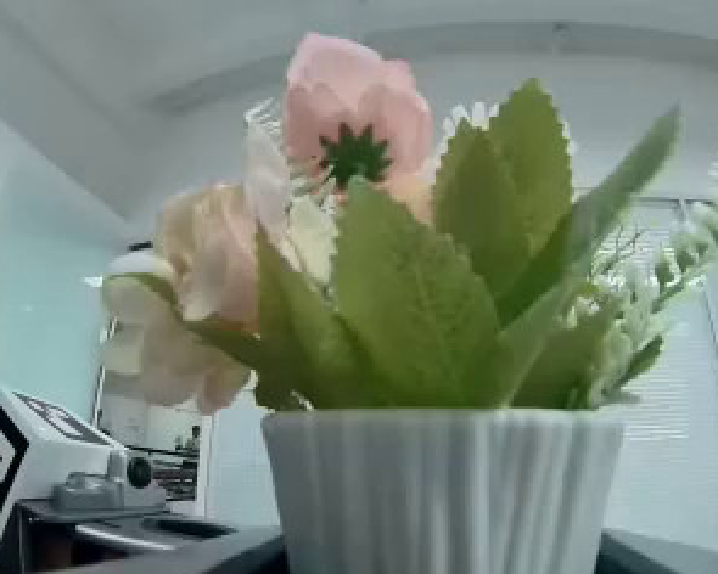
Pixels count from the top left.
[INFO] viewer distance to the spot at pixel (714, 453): 0.88 m
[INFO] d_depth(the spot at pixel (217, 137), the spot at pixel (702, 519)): 1.61 m
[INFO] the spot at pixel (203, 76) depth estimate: 2.27 m
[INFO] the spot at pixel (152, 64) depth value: 2.14 m
